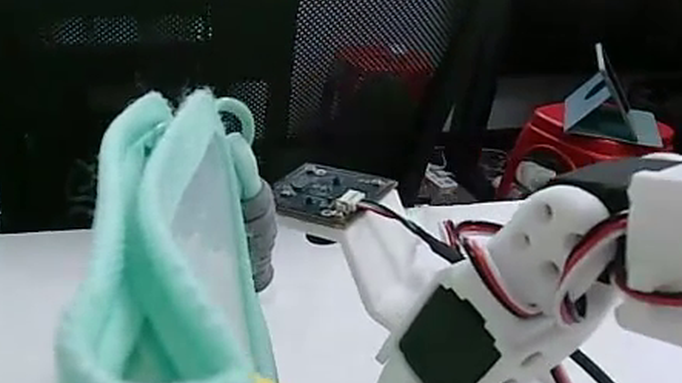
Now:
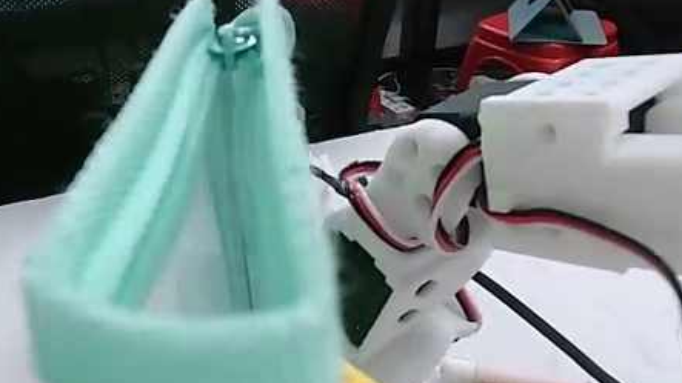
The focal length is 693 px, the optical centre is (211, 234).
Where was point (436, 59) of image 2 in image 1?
[486, 140]
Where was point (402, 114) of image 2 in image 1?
[446, 189]
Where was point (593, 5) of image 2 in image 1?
[651, 107]
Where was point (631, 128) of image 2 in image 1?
out of view
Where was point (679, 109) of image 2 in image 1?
out of view
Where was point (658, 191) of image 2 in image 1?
out of view
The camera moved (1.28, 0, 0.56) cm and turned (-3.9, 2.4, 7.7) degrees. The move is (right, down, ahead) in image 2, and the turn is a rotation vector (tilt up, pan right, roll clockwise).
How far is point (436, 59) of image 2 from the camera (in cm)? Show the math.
Match in image 1: (486, 140)
Lens distortion: small
With the camera's turn undone = (486, 140) rotated by (3.9, -2.4, -7.7) degrees = (438, 59)
Shift in x = 438 - 436 = 2 px, too small to triangulate
Depth by eye: about 237.3 cm
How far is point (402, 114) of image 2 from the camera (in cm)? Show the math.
Match in image 1: (446, 189)
Lens distortion: small
With the camera's turn undone = (446, 189) rotated by (3.9, -2.4, -7.7) degrees = (405, 113)
Shift in x = 405 - 402 = 3 px, too small to triangulate
Depth by eye: about 222.8 cm
